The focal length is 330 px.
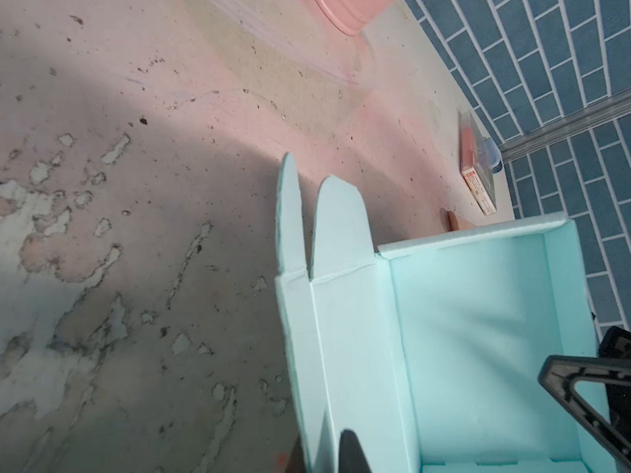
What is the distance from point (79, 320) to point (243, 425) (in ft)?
0.254

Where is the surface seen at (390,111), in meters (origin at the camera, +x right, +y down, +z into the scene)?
(0.081, -0.123, 0.360)

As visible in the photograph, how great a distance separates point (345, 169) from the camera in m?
0.264

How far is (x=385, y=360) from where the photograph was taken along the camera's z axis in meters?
0.183

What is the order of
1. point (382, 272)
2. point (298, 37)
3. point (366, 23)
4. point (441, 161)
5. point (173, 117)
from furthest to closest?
point (441, 161) > point (366, 23) > point (298, 37) > point (382, 272) > point (173, 117)

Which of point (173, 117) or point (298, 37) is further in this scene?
point (298, 37)

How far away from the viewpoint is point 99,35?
0.149 meters

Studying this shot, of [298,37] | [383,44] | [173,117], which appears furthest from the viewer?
[383,44]

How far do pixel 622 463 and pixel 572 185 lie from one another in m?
0.760

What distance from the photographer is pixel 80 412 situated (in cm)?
10.7

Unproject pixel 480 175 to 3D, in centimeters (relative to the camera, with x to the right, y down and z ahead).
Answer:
(25.8, -8.6, 51.2)

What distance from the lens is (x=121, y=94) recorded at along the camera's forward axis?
148 millimetres

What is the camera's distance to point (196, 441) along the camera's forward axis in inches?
5.06

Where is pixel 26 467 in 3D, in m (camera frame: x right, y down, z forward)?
(-0.083, 0.062, 0.094)

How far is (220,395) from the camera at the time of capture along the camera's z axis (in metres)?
0.141

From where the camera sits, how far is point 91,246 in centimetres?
12.3

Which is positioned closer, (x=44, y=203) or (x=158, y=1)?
(x=44, y=203)

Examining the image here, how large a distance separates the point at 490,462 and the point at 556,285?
0.118 metres

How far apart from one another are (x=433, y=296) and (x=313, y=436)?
0.172 meters

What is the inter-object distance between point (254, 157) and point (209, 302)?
0.275ft

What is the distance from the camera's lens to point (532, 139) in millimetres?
810

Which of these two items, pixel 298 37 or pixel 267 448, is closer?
pixel 267 448

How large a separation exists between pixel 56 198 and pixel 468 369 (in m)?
0.240
